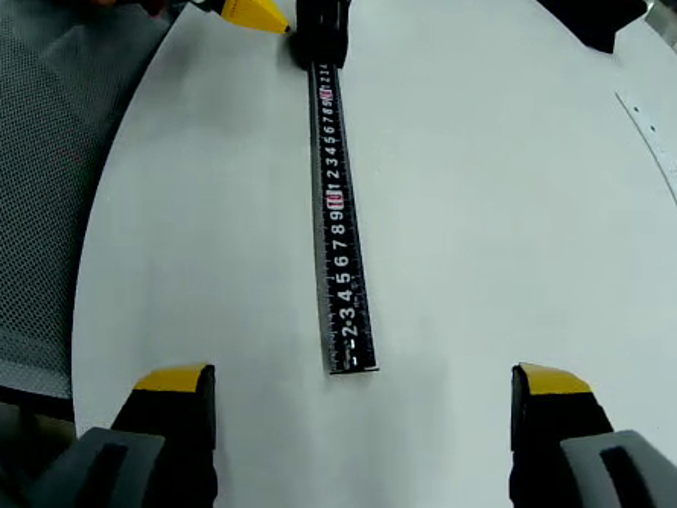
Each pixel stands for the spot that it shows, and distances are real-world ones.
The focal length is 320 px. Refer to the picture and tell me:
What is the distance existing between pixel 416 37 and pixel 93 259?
36.5 cm

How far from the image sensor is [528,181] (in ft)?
0.690

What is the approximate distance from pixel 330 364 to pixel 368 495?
0.271ft

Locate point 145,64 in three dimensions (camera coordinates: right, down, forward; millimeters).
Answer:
(-243, -223, 293)

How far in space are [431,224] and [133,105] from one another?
300mm

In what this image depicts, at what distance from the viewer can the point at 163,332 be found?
17.8 cm

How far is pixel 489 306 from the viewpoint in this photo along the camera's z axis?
7.08 inches

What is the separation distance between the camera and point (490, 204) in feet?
0.670

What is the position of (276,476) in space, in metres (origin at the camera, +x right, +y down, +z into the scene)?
(-0.036, 0.127, 0.148)

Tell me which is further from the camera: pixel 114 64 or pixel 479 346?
pixel 114 64

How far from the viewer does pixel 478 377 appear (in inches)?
6.50

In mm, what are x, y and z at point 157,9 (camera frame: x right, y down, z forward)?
(-162, -204, 186)

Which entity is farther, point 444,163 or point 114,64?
point 114,64

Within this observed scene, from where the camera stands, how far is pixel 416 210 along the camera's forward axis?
20.3 centimetres

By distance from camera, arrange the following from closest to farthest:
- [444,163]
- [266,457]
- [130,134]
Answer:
1. [266,457]
2. [444,163]
3. [130,134]

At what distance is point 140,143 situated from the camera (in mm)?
232

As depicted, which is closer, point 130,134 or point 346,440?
point 346,440

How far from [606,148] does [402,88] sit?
0.216m

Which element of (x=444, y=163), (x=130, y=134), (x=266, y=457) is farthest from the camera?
(x=130, y=134)

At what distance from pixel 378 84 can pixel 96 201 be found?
0.262 m

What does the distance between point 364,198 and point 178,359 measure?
0.157 metres

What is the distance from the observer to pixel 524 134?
0.227m

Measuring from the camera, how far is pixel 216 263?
0.635ft
